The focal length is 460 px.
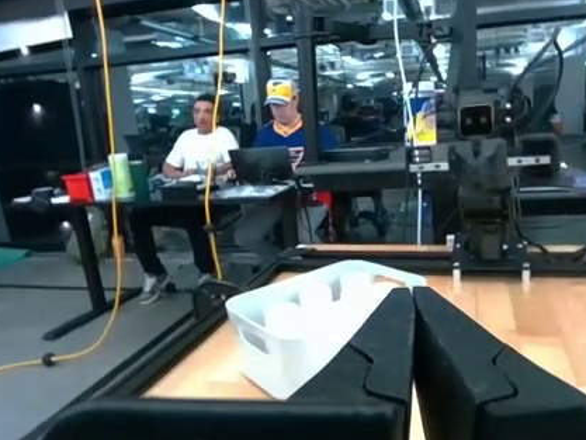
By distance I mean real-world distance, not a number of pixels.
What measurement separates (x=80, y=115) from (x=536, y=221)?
349.5cm

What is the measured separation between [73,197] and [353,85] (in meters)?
1.770

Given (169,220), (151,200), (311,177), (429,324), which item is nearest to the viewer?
(429,324)

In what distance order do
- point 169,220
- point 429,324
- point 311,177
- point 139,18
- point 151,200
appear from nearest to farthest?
point 429,324 < point 311,177 < point 151,200 < point 169,220 < point 139,18

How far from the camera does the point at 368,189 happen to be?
114.1 centimetres

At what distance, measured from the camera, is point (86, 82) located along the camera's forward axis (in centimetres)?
360.3

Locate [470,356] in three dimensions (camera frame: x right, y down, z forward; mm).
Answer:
(27, 21, 66)

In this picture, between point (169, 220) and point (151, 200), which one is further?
point (169, 220)

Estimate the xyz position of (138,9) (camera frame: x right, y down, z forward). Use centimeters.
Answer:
(-107.5, -149.0, 341.4)

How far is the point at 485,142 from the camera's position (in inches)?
20.77

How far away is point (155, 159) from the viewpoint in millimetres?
2557

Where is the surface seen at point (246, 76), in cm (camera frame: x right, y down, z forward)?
(-31.8, -102.7, 336.1)

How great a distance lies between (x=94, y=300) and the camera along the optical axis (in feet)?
9.668

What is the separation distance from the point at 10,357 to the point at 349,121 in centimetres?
231.5

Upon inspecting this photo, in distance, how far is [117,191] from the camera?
2397 mm

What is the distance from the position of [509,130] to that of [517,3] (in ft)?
9.212

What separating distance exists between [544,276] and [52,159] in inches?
158.36

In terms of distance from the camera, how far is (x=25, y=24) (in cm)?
357.3

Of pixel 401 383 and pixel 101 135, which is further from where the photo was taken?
pixel 101 135

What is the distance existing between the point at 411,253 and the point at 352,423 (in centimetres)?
78.7

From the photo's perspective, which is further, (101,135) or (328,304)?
(101,135)

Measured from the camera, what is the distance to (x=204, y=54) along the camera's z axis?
347.9cm

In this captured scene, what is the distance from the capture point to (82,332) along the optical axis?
2683 mm
